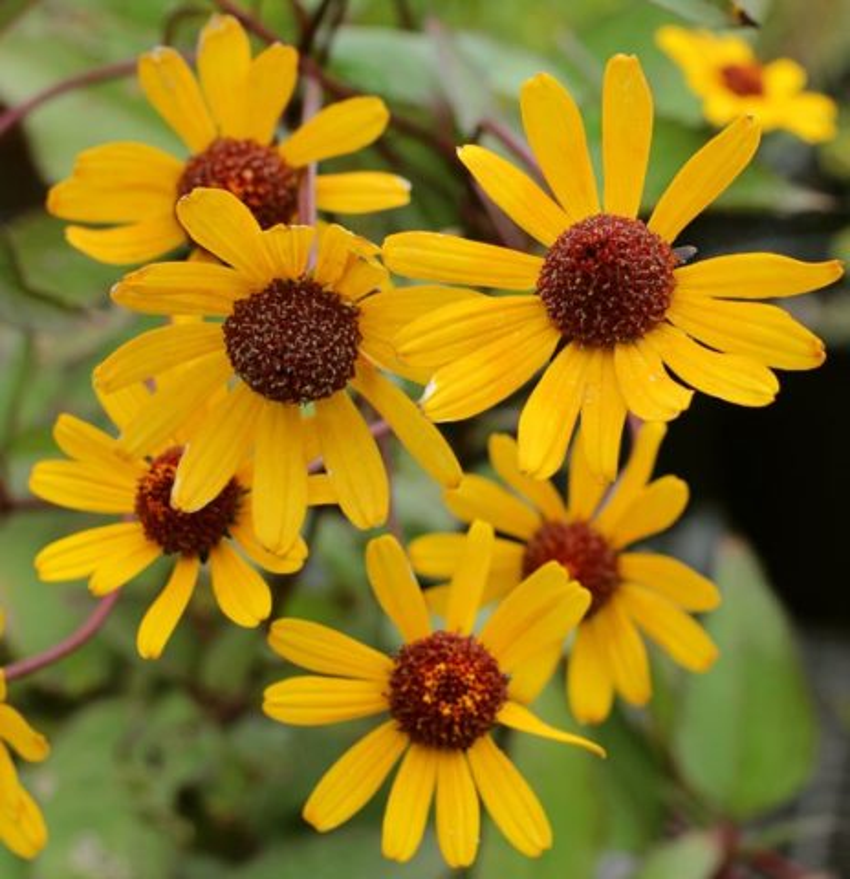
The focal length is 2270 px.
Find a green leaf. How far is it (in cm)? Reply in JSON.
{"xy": [746, 700], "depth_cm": 38.8}
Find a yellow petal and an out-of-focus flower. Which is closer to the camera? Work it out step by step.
Yellow petal: pixel (755, 277), depth ≈ 25.6 cm
Out-of-focus flower: pixel (220, 151), depth ≈ 28.8 cm
Compare the depths: 25.6 < 28.8
Answer: yellow petal
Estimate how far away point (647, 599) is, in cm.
30.1
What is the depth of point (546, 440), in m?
0.253
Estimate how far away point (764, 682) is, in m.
0.389
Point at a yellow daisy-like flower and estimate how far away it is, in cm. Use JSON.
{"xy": [603, 286], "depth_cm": 26.1}
